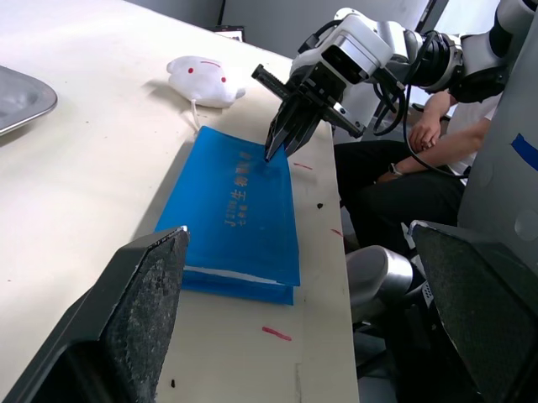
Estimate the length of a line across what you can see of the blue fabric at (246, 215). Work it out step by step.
Actual size ≈ 8.7 cm
Opposite edges: (167, 203), (294, 223)
Apparent size = sqrt((294 - 167)^2 + (223 - 203)^2) = 129 px
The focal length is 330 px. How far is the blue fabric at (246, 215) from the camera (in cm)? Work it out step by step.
Depth = focal length * actual size / apparent size = 330 * 8.7 / 129 = 22.3 cm
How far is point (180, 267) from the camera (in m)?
0.093
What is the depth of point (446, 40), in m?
0.354
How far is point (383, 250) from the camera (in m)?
0.430
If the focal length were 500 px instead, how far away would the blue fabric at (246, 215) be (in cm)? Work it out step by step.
Depth = focal length * actual size / apparent size = 500 * 8.7 / 129 = 33.7 cm
